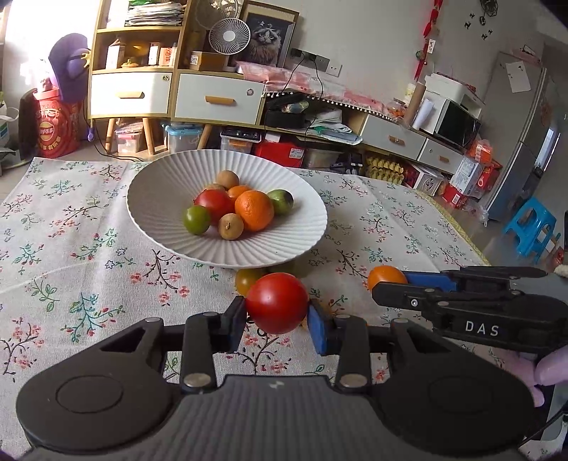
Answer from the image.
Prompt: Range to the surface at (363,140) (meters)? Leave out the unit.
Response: 1.251

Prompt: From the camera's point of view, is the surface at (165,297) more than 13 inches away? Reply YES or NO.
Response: NO

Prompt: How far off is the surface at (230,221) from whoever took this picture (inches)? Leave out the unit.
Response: 9.7

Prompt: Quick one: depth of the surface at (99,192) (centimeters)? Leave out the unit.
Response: 27.5

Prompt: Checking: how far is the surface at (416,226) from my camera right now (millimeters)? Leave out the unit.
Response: 407

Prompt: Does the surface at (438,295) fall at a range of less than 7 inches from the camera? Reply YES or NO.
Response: YES

